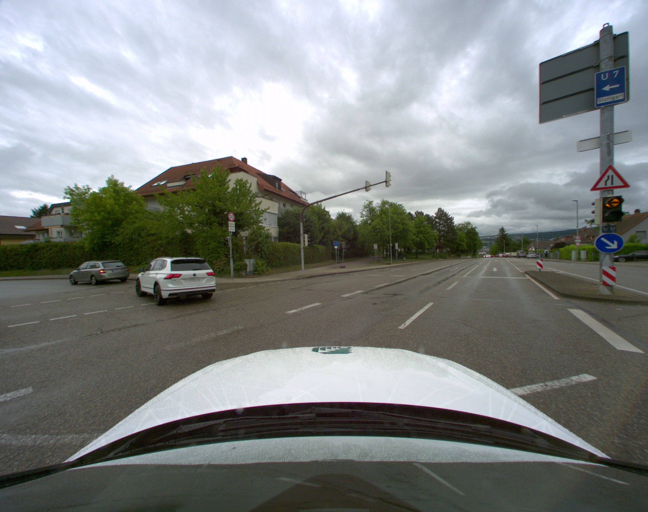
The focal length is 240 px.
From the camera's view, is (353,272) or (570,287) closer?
(570,287)

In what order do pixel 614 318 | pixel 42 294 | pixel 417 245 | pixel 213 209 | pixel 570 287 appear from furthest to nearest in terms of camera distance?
1. pixel 417 245
2. pixel 213 209
3. pixel 42 294
4. pixel 570 287
5. pixel 614 318

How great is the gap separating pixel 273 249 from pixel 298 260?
20.0ft

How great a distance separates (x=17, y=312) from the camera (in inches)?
293

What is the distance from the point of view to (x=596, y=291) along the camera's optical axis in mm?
7729

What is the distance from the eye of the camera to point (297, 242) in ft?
88.6

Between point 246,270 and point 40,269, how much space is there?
2706 centimetres

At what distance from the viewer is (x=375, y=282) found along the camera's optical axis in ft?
43.2

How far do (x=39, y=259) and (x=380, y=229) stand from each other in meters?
39.5

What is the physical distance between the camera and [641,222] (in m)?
35.2

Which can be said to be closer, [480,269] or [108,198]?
[480,269]

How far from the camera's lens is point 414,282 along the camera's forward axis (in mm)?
12585

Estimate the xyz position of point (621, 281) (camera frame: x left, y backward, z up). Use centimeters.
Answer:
(-1351, -1120, -124)

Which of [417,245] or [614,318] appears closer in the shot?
[614,318]

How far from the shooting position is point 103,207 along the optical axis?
23578 millimetres

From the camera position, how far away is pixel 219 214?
2088 cm

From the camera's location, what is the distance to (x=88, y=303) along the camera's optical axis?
859 centimetres

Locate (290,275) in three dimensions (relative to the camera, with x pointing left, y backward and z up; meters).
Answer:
(2.77, -17.84, -1.55)

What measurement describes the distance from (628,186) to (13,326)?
17.0 metres

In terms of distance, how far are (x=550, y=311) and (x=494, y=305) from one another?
1165 millimetres

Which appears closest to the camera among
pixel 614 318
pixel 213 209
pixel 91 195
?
pixel 614 318

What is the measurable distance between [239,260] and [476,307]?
1514 centimetres

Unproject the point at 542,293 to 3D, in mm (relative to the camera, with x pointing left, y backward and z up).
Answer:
(-7506, -8513, -1333)
